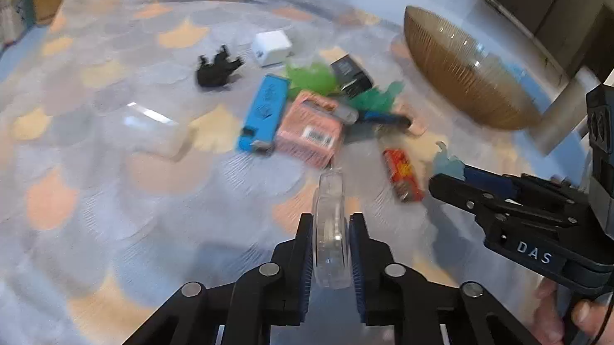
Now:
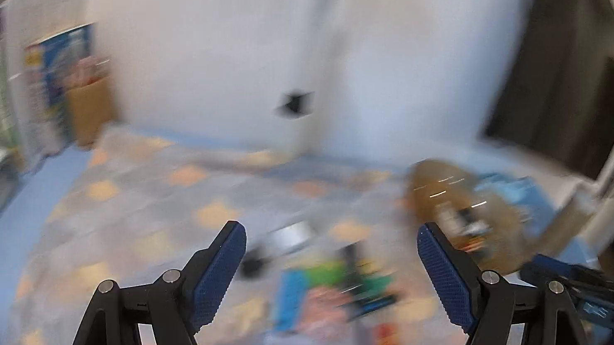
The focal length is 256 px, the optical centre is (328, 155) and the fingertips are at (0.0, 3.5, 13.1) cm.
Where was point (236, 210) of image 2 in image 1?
[203, 27]
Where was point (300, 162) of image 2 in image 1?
out of view
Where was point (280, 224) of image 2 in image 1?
[255, 35]
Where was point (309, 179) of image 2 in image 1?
[289, 6]
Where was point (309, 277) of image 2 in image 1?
[290, 84]
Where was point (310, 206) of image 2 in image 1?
[290, 26]
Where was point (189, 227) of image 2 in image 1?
[149, 50]
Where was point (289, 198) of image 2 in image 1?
[266, 18]
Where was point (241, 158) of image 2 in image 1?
out of view
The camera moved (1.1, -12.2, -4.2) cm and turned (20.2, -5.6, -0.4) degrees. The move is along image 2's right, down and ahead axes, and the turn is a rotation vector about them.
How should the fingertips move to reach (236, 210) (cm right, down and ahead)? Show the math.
In image 1: (203, 27)
Lens distortion: too large to triangulate
Depth ~ 31.7 cm
Right of the camera ~ -12.2 cm
Down from the camera ~ 7.2 cm
From the fingertips = (right, down, depth) - fingertips = (-12.2, 7.2, 31.7) - (0.0, 3.5, 13.1) = (-12.2, 3.7, 18.6) cm
Between the fingers? no
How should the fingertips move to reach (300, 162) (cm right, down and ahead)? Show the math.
In image 1: out of view, so can't triangulate
Depth ~ 39.2 cm
Right of the camera = (x - centre x) * depth / focal length = (300 - 328) * 39.2 / 256 = -4.3 cm
Down from the camera = (y - centre y) * depth / focal length = (162 - 155) * 39.2 / 256 = 1.1 cm
From the fingertips = (right, down, depth) - fingertips = (-4.3, 1.1, 39.2) - (0.0, 3.5, 13.1) = (-4.3, -2.4, 26.1) cm
Between the fingers? no
